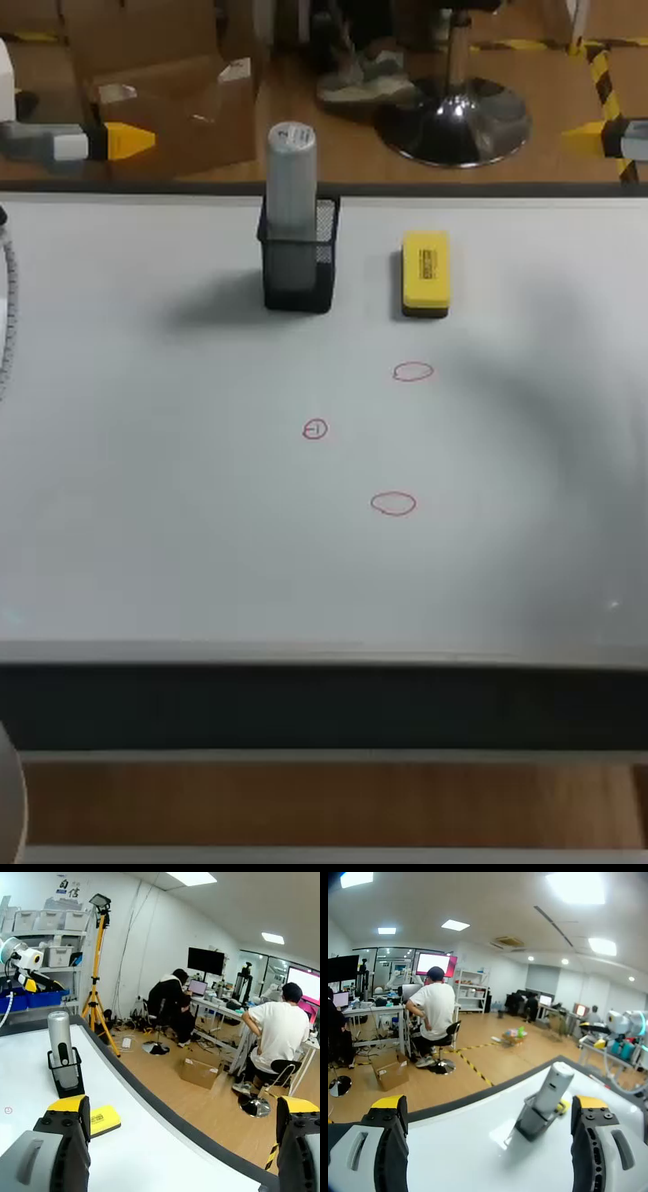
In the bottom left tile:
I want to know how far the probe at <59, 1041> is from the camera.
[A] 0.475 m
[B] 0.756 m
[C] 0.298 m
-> [C] 0.298 m
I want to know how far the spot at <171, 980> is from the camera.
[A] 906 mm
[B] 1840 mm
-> [B] 1840 mm
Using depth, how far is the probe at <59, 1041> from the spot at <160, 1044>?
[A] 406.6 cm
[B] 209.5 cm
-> [B] 209.5 cm
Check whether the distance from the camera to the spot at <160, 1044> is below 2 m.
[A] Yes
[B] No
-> [B] No
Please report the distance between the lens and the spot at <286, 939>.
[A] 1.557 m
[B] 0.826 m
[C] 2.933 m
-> [C] 2.933 m
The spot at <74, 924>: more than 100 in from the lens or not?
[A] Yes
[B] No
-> [B] No
